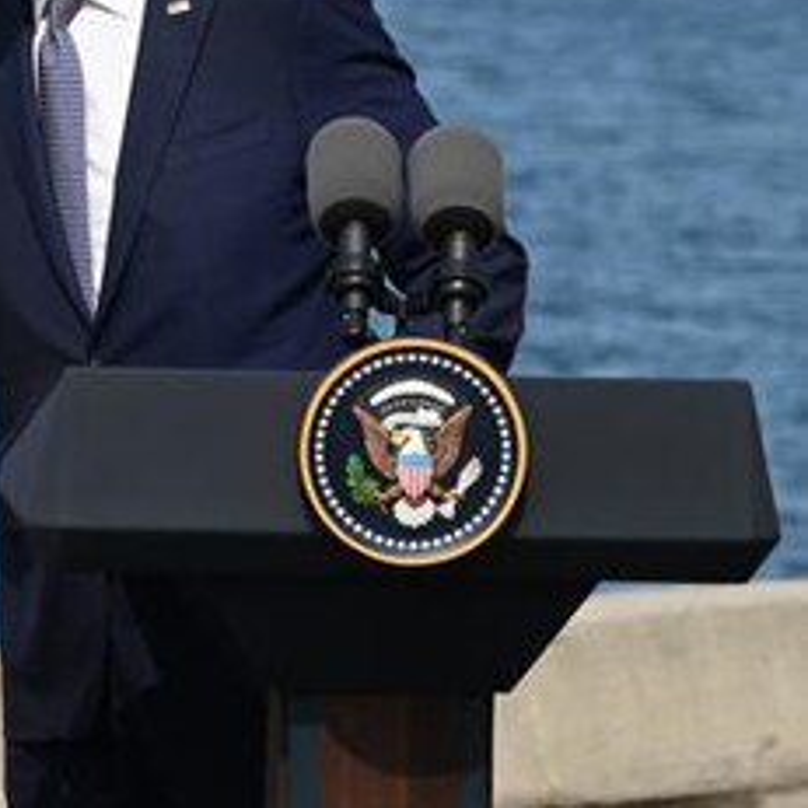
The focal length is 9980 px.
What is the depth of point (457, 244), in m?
10.973
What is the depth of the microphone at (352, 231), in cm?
1108.5
